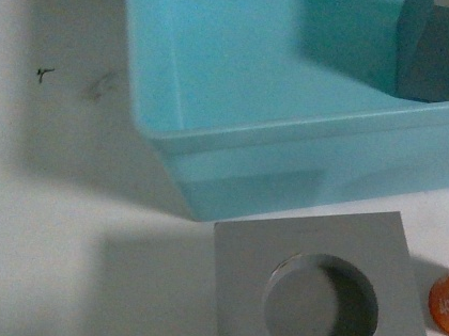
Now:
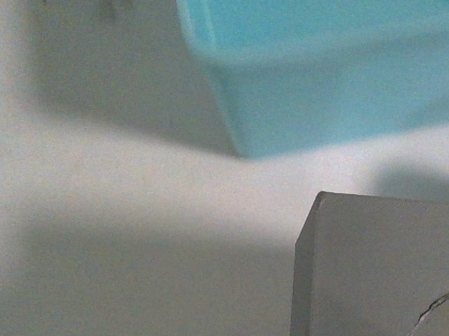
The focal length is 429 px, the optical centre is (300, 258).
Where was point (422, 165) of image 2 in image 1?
hidden
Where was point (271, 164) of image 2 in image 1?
hidden
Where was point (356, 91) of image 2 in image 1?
[287, 166]
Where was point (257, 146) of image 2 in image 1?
[207, 210]
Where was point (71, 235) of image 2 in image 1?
[31, 281]
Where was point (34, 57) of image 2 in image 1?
[24, 126]
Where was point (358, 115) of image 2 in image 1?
[295, 187]
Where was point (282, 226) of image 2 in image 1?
hidden
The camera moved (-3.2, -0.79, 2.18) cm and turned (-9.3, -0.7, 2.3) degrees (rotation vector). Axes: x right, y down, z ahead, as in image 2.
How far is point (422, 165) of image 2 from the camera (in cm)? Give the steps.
Match in image 1: hidden, so can't triangulate
Depth ≈ 25.4 cm
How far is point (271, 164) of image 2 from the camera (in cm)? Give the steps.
Match in image 1: hidden, so can't triangulate
Depth ≈ 25.0 cm
